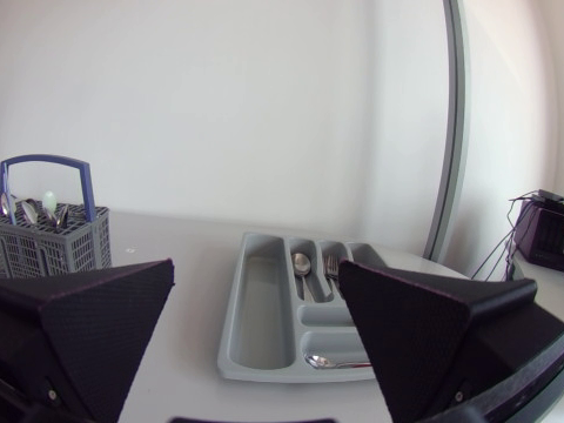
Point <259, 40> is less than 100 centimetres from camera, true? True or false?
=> True
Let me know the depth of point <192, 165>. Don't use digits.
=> Seventy-six centimetres
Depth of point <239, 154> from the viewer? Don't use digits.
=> Seventy-seven centimetres
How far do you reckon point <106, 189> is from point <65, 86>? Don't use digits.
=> Forty-one centimetres
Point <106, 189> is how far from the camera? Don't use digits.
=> Seventy-three centimetres
